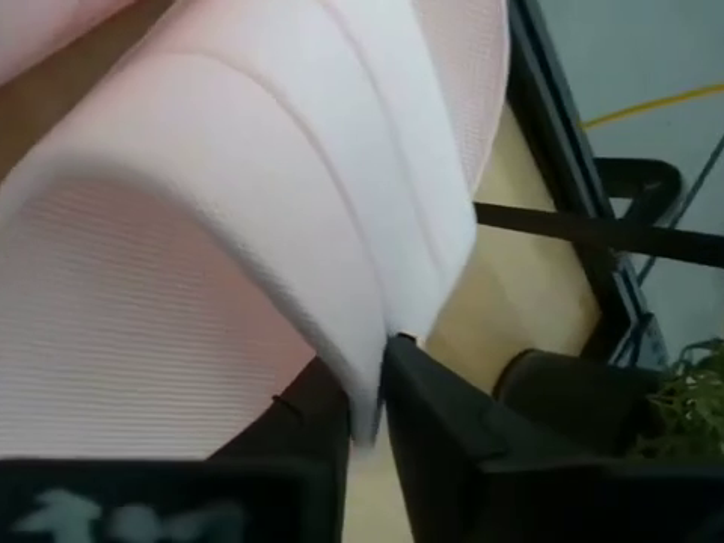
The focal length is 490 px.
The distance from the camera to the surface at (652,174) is 35.0 cm.
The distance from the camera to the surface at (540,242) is 33.6 cm.
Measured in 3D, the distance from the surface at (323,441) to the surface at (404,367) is 3.0 cm.
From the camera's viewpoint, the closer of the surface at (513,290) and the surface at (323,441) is the surface at (323,441).
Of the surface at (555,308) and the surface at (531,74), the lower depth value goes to the surface at (531,74).
